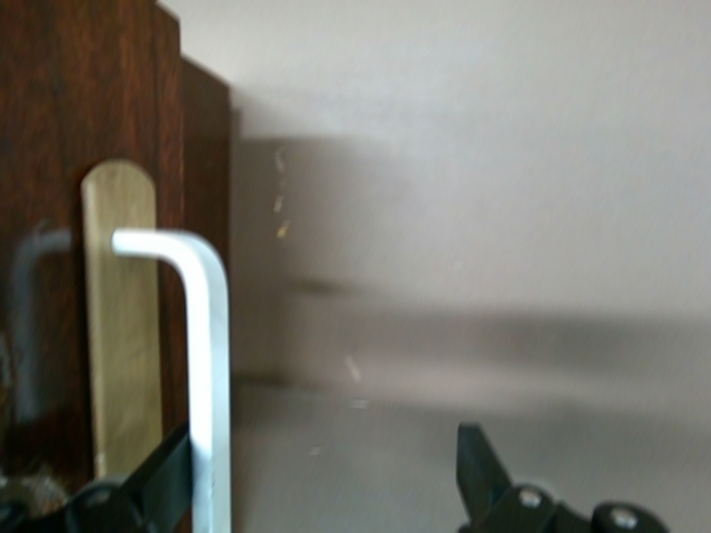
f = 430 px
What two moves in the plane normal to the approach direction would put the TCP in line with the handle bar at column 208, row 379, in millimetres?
37 mm to the left / 31 mm up
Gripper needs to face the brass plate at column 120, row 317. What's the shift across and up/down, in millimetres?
74 mm to the left / 47 mm up
